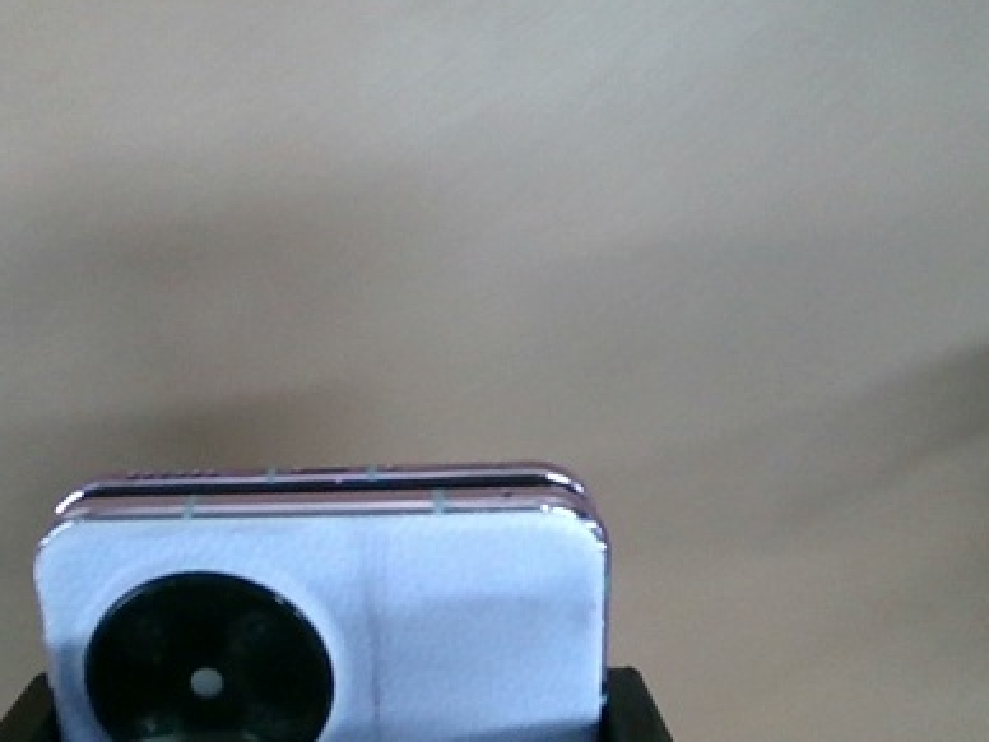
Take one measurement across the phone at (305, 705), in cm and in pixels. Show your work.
Real size ≈ 7.1 cm
Opposite edges: (57, 705), (600, 705)
Apparent size = 600 − 57 = 543 px
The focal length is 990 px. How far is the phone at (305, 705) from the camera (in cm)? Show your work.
Depth = focal length × real size ÷ apparent size = 990 × 7.1 ÷ 543 = 12.9 cm
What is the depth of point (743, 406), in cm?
27.4
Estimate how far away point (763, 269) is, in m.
0.27
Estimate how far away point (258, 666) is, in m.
0.12
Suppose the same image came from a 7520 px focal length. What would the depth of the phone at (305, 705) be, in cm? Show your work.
Depth = focal length × real size ÷ apparent size = 7520 × 7.1 ÷ 543 = 98.3 cm
